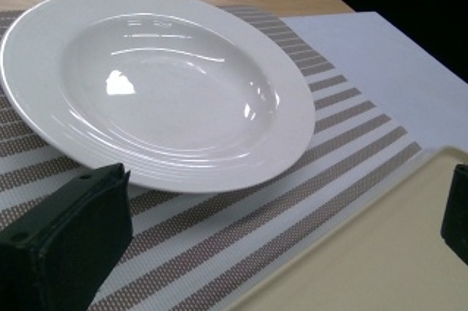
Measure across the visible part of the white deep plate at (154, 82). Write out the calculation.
Real size ≈ 20.4 cm
Edges: (6, 93), (311, 93)
Size in pixels = 311 − 6 = 305 px
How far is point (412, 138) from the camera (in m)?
0.342
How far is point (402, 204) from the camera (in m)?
0.268
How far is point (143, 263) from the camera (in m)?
0.173
